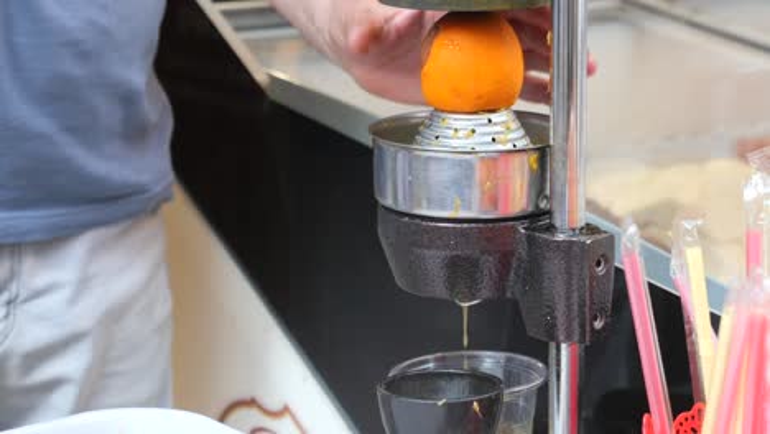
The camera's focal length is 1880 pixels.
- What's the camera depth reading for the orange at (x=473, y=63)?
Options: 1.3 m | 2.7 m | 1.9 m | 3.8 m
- 1.3 m
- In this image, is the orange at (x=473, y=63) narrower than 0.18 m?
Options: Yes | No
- Yes
